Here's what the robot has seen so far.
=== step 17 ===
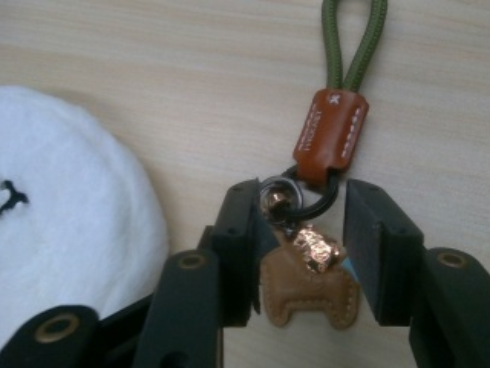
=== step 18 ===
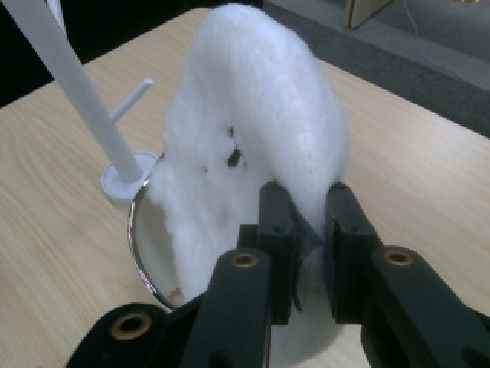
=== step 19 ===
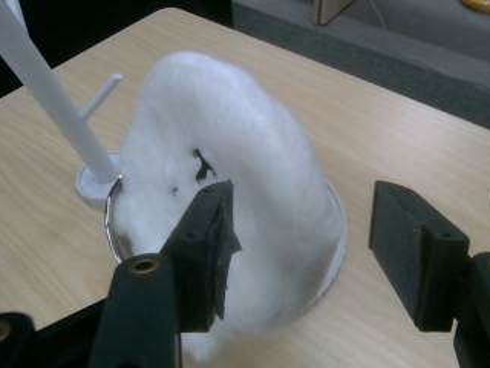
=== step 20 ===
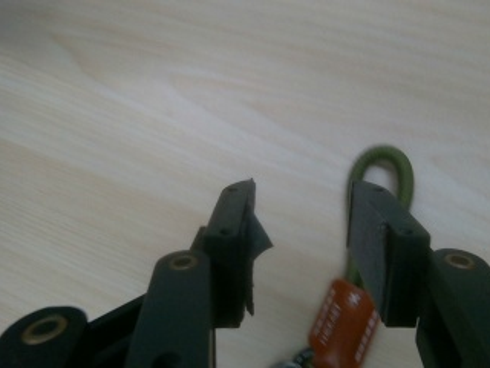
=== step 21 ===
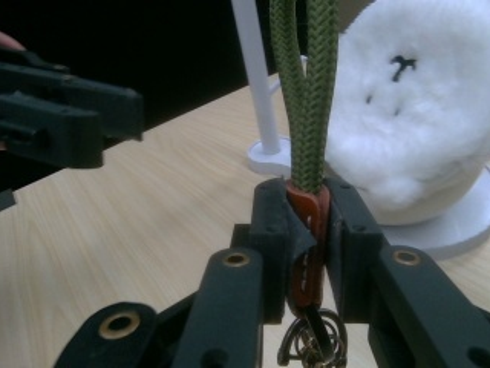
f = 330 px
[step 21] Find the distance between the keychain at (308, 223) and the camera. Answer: Approximately 8 cm.
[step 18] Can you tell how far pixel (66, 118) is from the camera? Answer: Approximately 41 cm.
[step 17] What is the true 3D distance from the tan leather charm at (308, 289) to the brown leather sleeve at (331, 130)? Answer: Approximately 6 cm.
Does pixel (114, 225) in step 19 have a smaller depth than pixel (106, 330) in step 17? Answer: No.
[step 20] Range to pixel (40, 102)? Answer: Approximately 21 cm.
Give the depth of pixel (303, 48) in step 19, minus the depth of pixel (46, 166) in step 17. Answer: 144 cm.
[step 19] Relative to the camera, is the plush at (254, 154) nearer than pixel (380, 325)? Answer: Yes.
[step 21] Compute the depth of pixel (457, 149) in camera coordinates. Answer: Approximately 16 cm.
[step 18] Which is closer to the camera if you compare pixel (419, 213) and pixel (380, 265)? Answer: Pixel (380, 265).
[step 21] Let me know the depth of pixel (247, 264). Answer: Approximately 7 cm.
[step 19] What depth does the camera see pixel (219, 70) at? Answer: Approximately 15 cm.
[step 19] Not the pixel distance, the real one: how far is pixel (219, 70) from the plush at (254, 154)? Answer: Approximately 4 cm.
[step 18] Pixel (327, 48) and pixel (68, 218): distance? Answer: Approximately 155 cm.
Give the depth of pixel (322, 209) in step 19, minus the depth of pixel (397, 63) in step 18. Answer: -135 cm.
